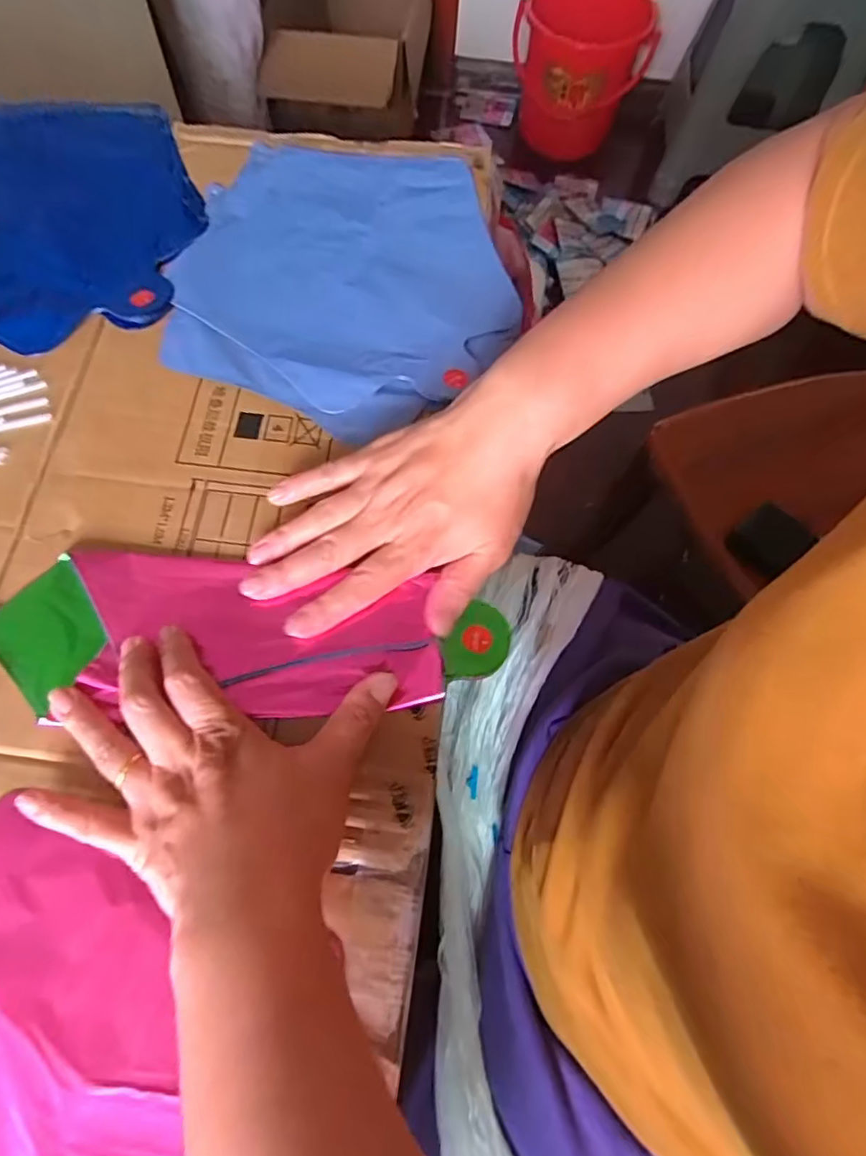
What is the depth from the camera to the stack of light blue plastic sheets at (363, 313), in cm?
39.7
